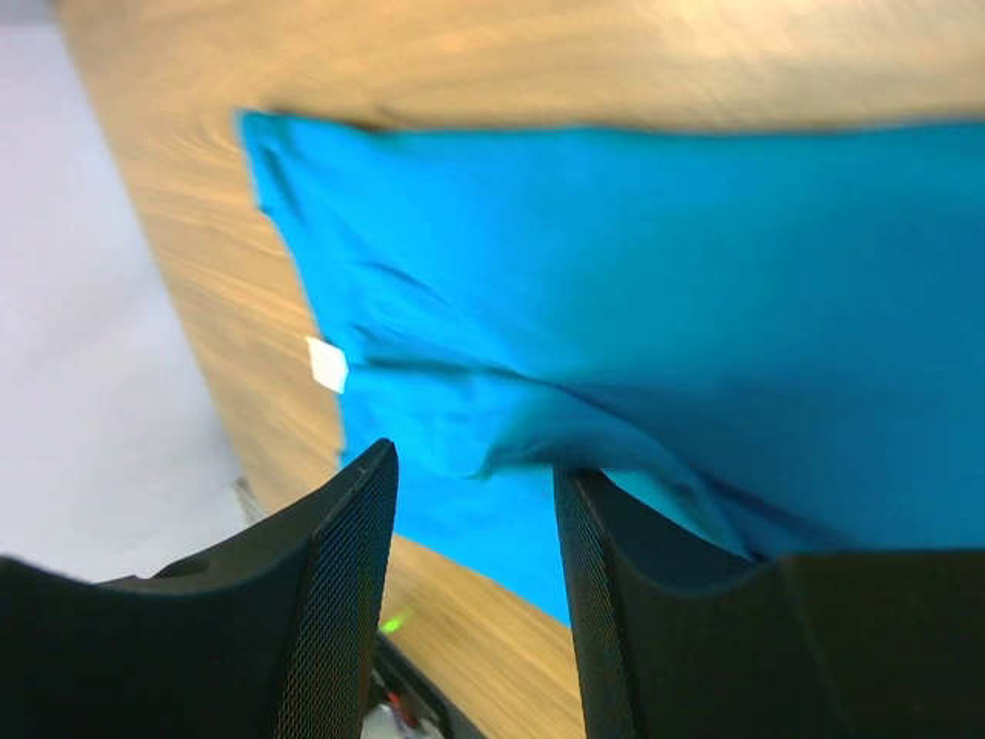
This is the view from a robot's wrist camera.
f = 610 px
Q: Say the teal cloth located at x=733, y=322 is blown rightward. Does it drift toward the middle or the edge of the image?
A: the edge
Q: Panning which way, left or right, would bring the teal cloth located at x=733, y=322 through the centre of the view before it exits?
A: right
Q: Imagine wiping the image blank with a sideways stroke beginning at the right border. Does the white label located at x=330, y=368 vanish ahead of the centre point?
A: no
